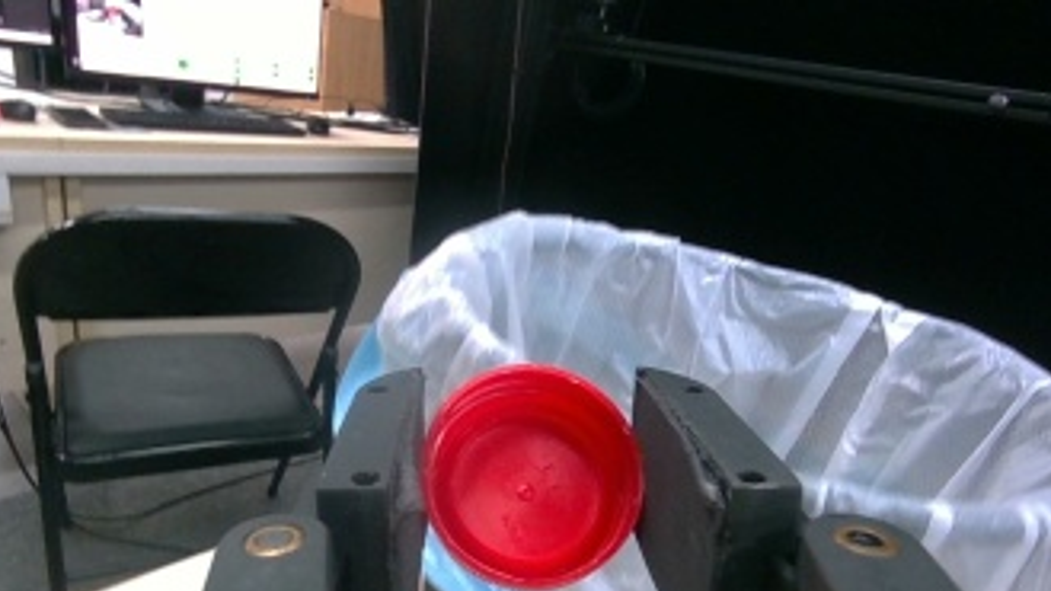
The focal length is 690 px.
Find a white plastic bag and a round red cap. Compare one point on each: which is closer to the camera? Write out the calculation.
White plastic bag: pixel (813, 365), depth ~ 33.2 cm
Round red cap: pixel (528, 477), depth ~ 10.8 cm
Comparison: 10.8 < 33.2
Answer: round red cap
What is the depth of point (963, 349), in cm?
28.4
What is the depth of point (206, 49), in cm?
156.9
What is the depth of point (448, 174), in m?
1.461
